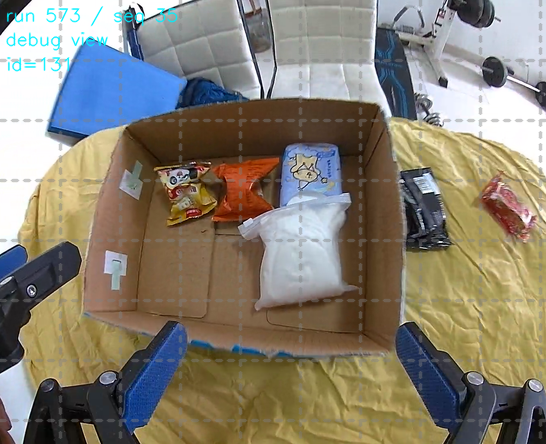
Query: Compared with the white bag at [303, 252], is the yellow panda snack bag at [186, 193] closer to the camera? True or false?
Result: false
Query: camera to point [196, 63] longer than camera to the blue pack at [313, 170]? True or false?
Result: true
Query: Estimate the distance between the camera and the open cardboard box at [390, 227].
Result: Somewhere near 20.2 cm.
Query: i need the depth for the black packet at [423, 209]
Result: Maybe 27.7 cm.
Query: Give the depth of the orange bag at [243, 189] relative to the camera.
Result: 27.6 cm from the camera.
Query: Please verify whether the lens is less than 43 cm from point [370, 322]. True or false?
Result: true
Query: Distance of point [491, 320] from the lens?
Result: Somewhere near 21.8 cm.
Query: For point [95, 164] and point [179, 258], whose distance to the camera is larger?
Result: It's point [95, 164].
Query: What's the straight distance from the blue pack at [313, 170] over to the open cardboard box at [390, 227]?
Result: Close to 11.4 cm.
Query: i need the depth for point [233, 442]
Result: 22.1 cm from the camera.
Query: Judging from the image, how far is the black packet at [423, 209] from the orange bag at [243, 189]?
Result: About 22.1 cm, straight-line.
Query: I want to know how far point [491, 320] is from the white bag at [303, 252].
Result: Straight line: 27.6 cm.
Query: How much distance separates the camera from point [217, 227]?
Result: Estimated at 31.3 cm.
